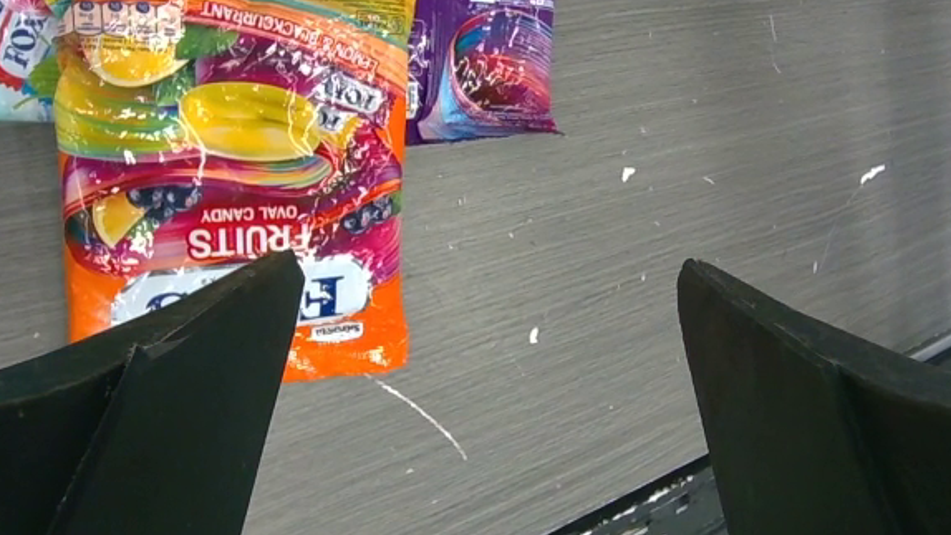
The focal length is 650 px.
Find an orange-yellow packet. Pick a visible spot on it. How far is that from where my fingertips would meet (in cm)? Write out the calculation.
Where the fingertips would meet: at (485, 267), depth ≈ 14.9 cm
Orange-yellow packet: at (232, 108), depth ≈ 24.7 cm
Ahead = object depth - fingertip depth = 24.7 - 14.9 = 9.8 cm
Right of the fingertips ≈ -9.8 cm
Down from the fingertips ≈ -4.9 cm
Straight-line distance = sqrt(ahead^2 + right^2 + down^2) = sqrt(9.8^2 + (-9.8)^2 + (-4.9)^2) = 14.7 cm
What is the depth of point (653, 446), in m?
0.397
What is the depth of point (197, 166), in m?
0.245
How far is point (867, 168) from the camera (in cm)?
48.5
